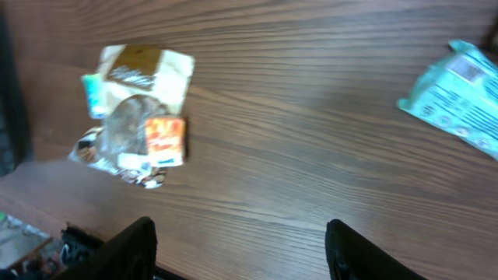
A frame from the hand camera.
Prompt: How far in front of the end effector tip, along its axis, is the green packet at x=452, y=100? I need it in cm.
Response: 16 centimeters

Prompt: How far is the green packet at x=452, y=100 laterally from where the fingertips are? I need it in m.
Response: 0.20 meters to the right

